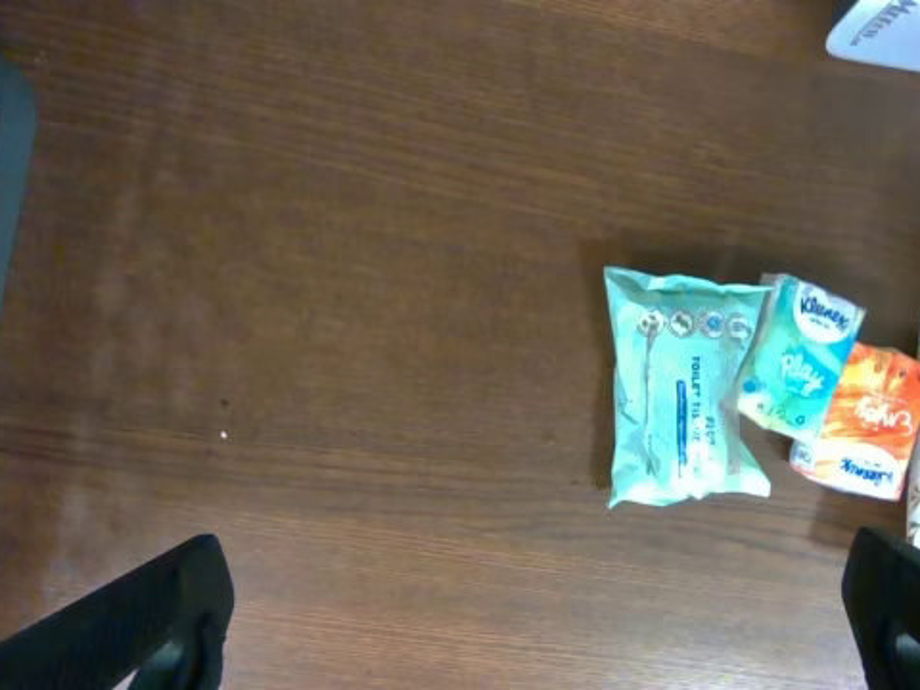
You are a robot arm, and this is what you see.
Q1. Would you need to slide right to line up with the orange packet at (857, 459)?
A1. Yes

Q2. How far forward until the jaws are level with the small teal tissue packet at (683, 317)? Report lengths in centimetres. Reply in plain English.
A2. Ignoring sideways offset, the small teal tissue packet at (683, 317) is ahead of the fingertips along the gripper's axis by 21.0 cm.

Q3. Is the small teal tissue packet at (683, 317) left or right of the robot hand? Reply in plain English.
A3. Relative to my fingers, the small teal tissue packet at (683, 317) is on my right.

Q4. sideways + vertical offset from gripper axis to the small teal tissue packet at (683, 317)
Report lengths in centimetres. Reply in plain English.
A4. The sideways and vertical offset from the gripper's axis to the small teal tissue packet at (683, 317) is 6.9 cm right and 4.9 cm down.

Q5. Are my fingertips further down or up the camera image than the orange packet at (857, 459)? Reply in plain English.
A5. In the camera image, the fingertips appear further down.

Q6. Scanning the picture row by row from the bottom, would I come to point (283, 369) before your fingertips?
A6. No.

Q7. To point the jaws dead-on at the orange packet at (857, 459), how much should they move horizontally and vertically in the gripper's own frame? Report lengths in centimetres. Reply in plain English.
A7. To center the orange packet at (857, 459) on the tool axis, the gripper moves 16.6 cm right and 12.4 cm down.

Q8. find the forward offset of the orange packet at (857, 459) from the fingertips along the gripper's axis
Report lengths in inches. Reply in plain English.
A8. Along where the gripper points, the separation between its tips and the orange packet at (857, 459) is 7.7 in.

